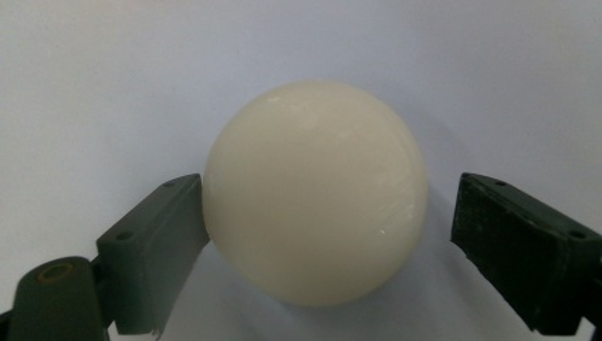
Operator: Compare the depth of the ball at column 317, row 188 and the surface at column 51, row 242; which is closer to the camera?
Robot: the ball at column 317, row 188
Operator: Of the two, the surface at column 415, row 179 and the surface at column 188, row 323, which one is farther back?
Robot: the surface at column 188, row 323
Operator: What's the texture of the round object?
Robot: Smooth and slightly shiny
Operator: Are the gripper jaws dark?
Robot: Yes, they are dark.
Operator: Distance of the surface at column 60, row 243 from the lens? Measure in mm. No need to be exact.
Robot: 130 millimetres
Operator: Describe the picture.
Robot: A smooth, round cream-colored object sits on a pale surface between two dark gripper jaws.
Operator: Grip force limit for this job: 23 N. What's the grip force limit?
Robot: The grip force limit is 23 N.
